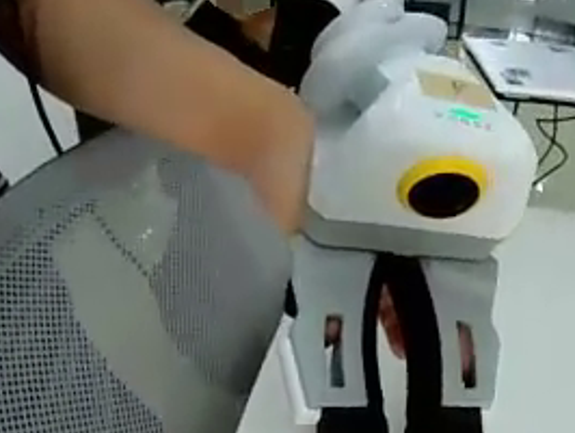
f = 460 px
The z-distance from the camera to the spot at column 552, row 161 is 87.3 cm.
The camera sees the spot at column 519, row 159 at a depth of 12.4 cm.
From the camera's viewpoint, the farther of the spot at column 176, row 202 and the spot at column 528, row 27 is the spot at column 528, row 27.
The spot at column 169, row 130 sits 24.0 cm from the camera.
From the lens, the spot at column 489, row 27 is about 458.0 cm away.
